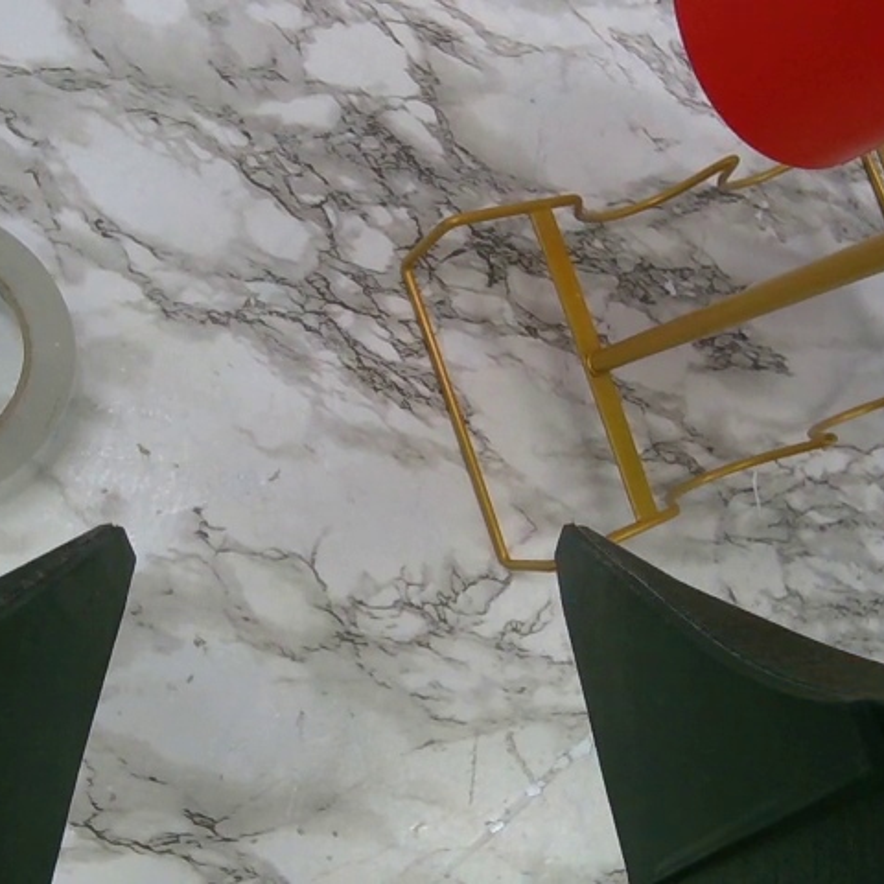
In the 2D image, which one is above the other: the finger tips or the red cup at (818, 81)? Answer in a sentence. In the 2D image, the red cup at (818, 81) is above the finger tips.
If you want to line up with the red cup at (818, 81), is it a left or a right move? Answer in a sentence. To grasp the red cup at (818, 81), the jaws have to slide right.
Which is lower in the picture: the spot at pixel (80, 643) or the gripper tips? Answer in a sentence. In the picture, the spot at pixel (80, 643) appears lower than the gripper tips.
